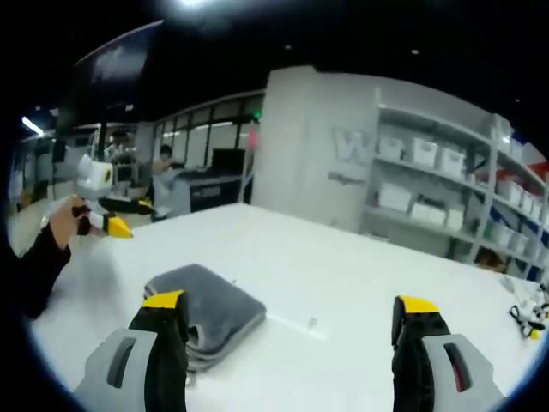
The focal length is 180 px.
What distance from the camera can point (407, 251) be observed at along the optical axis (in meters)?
0.690

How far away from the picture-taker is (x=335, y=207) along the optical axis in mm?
2563

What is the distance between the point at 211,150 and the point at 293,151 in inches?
96.54

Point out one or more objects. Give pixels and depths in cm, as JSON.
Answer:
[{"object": "person", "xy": [163, 163], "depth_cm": 236.9}]

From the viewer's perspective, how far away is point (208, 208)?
7.528 ft

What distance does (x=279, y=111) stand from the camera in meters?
2.430

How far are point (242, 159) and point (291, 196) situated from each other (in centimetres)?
128.8

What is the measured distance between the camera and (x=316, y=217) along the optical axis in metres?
2.709

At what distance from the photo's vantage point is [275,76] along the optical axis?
229.6 centimetres

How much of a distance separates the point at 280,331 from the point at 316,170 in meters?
2.476

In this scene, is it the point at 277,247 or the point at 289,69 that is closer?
the point at 277,247

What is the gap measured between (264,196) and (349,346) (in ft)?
8.723

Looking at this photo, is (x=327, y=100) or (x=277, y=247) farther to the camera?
(x=327, y=100)

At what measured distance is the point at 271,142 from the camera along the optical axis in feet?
8.489

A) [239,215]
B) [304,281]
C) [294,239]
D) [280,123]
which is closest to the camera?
[304,281]

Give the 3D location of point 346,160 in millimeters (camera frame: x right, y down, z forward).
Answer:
(836, -755, 2364)

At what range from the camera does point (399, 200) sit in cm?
181.9

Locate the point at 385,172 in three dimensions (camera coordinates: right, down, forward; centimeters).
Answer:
(132.4, -56.6, 214.4)
